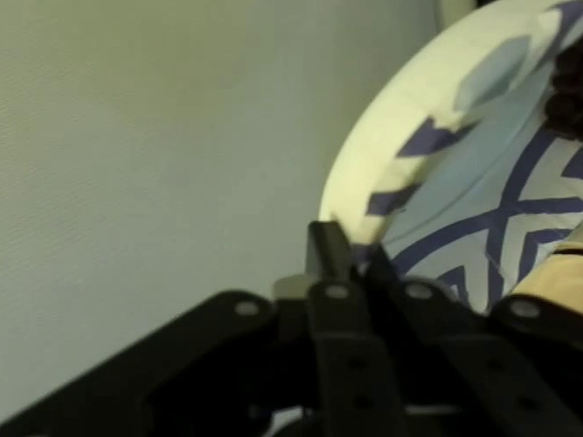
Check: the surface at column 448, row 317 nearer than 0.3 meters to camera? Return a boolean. true
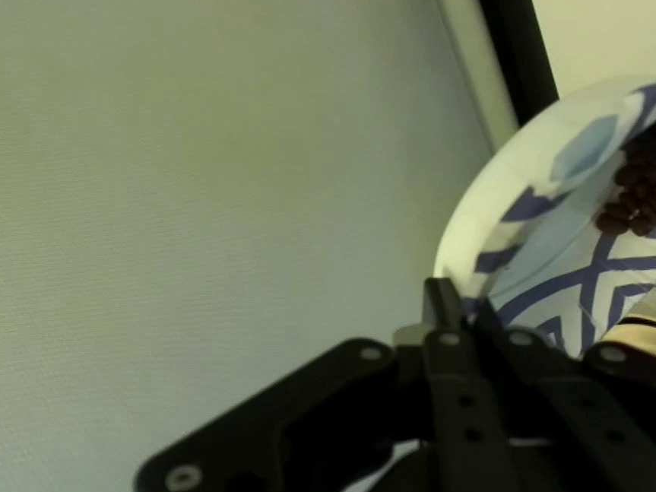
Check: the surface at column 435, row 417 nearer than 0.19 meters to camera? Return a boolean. true
